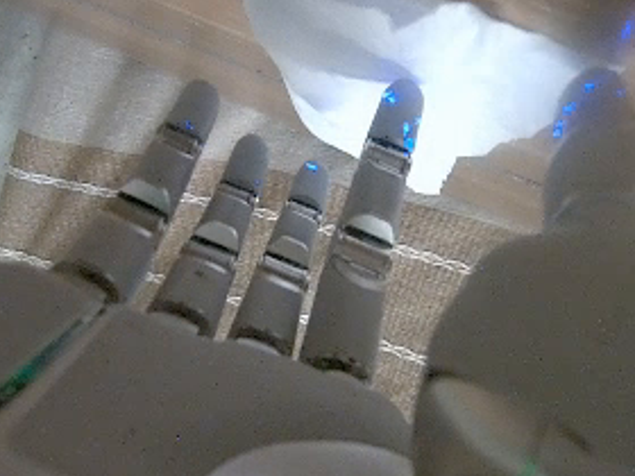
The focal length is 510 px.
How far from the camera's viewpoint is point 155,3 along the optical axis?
28.8 cm

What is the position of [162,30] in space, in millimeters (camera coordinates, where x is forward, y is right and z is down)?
(357, -112, -138)

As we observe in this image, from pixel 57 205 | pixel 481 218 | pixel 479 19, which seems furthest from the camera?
pixel 57 205

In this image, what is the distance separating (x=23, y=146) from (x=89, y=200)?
0.14 m

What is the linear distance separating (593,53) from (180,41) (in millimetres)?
308

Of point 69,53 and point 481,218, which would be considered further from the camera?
point 69,53

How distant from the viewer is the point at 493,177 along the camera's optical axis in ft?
1.17

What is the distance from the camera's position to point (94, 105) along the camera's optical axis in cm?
68.7

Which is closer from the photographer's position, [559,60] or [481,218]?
[559,60]

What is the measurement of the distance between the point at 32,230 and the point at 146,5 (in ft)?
1.69

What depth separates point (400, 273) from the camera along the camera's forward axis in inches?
23.75

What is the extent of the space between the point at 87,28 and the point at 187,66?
13.4 centimetres

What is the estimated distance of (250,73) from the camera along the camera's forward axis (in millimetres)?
378

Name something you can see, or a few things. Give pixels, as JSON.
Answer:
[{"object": "tissue", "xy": [357, 32]}]

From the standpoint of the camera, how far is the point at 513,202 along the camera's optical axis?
425mm

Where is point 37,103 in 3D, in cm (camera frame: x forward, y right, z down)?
(70.9, -40.3, -18.0)

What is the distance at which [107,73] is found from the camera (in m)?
0.68

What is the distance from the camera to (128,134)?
2.213ft
